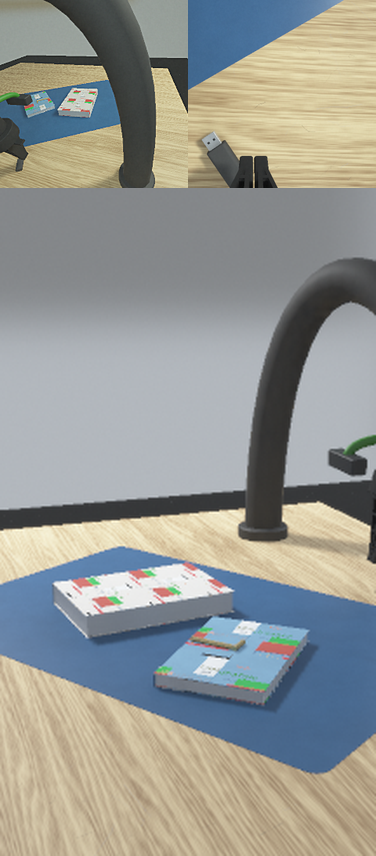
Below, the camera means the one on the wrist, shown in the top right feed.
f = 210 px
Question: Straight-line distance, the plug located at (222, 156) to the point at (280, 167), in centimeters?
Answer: 5.3 cm

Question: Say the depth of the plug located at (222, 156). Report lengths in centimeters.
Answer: 16.6 cm

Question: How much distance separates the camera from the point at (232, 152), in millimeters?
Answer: 171 mm

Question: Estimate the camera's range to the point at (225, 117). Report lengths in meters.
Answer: 0.174 m

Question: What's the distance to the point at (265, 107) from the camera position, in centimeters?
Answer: 18.1 cm

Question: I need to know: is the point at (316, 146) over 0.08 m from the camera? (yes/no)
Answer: yes

